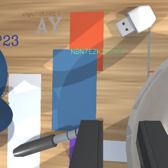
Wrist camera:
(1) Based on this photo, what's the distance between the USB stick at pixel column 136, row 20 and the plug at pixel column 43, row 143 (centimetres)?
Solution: 12.2 cm.
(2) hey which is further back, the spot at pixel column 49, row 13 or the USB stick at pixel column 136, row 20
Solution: The spot at pixel column 49, row 13.
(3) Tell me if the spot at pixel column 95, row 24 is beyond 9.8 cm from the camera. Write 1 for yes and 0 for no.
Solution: 1
